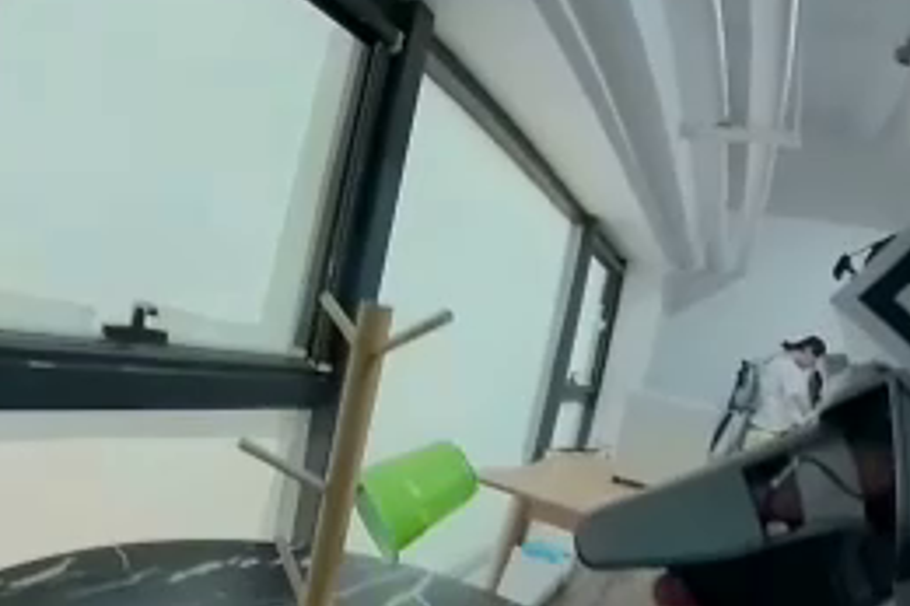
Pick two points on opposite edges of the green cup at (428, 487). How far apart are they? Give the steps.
True size ~ 8.5 cm
Edge pixels: (361, 521), (470, 466)
Size in pixels = sqrt((470 - 361)**2 + (521 - 466)**2) = 122 px
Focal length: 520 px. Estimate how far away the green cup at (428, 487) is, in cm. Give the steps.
Depth = focal length * true size / size in pixels = 520 * 8.5 / 122 = 36.2 cm
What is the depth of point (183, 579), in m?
0.56
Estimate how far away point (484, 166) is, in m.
1.66
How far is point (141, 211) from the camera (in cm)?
80.5
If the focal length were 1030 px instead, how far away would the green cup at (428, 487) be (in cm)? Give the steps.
Depth = focal length * true size / size in pixels = 1030 * 8.5 / 122 = 71.8 cm
